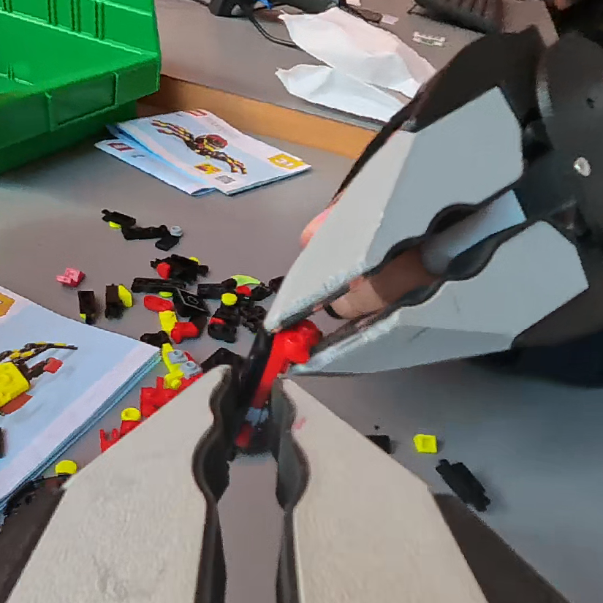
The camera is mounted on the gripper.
point [346, 516] camera depth	0.09 meters
the small black-and-red brick assembly near [254, 389]–point [137, 206] distance	0.30 meters
3D distance between point [346, 516] and point [178, 0]	0.89 meters
the small black-and-red brick assembly near [254, 389] depth from viewpoint	0.14 meters
point [178, 0] distance to camera	0.86 meters
